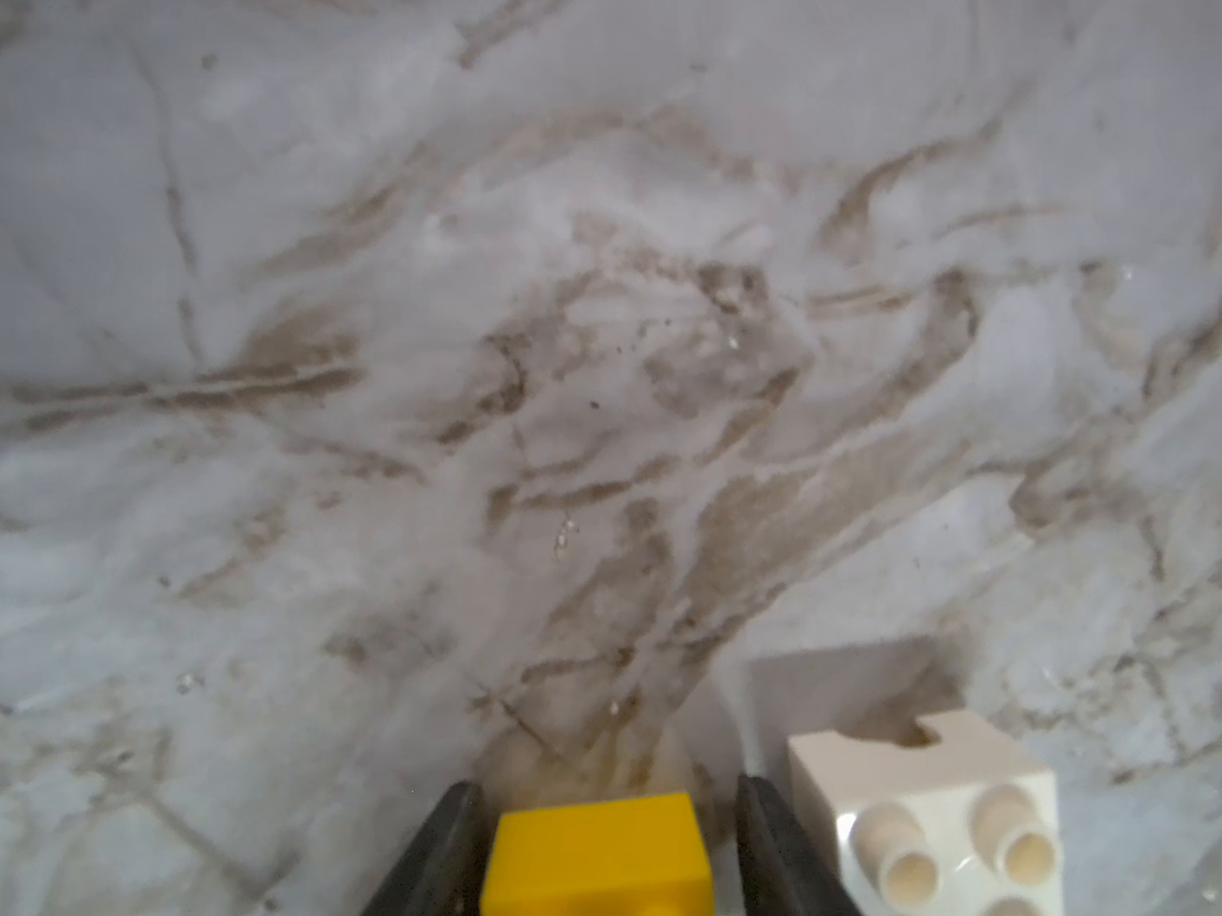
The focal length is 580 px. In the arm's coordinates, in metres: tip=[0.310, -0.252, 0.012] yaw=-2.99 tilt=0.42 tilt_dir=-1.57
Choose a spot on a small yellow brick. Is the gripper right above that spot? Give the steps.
Small yellow brick: at (598, 856)
Where the gripper would land: (612, 809)
Offset right in the picture: about -0.003 m
Offset up in the picture: about -0.001 m
Picture right, in the arm's axes = (cos(yaw), sin(yaw)) = (cos(-2.99), sin(-2.99)) = (-0.989, -0.151)
Picture up, in the arm's axes = (-sin(yaw), cos(yaw)) = (0.151, -0.989)
Move = offset right * picture right + offset up * picture up = -0.003 * (-0.989, -0.151) + (-0.001) * (0.151, -0.989) = (0.003, 0.001) m
New position = tip + move = (0.310, -0.252) + (0.003, 0.001) = (0.313, -0.251) m
Length of the move = sqrt(0.003^2 + 0.001^2) = 0.003 m
Lined up (within 0.02 m)? 0.003 < 0.02, so yes
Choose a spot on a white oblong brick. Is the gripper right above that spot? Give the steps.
White oblong brick: at (951, 821)
Where the gripper would land: (612, 809)
Offset right in the picture: about 0.048 m
Offset up in the picture: about 0.004 m
Picture right, in the arm's axes = (cos(yaw), sin(yaw)) = (cos(-2.99), sin(-2.99)) = (-0.989, -0.151)
Picture up, in the arm's axes = (-sin(yaw), cos(yaw)) = (0.151, -0.989)
Move = offset right * picture right + offset up * picture up = 0.048 * (-0.989, -0.151) + 0.004 * (0.151, -0.989) = (-0.047, -0.011) m
New position = tip + move = (0.310, -0.252) + (-0.047, -0.011) = (0.263, -0.263) m
Length of the move = sqrt((-0.047)^2 + (-0.011)^2) = 0.048 m
Lined up (within 0.02 m)? 0.048 >= 0.02, so no
